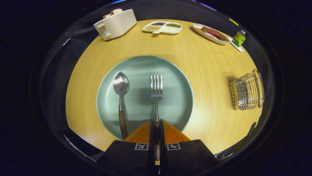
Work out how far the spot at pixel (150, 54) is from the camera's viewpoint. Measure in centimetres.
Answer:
roughly 20.0 cm
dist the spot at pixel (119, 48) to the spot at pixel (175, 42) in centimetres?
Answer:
roughly 20.0 cm
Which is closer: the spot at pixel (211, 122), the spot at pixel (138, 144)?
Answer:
the spot at pixel (138, 144)
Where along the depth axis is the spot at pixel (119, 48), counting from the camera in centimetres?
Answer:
roughly 22.4 cm
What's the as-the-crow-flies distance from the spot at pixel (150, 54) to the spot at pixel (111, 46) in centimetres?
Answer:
roughly 20.0 cm
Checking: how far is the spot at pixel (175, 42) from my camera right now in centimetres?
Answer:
roughly 21.1 cm
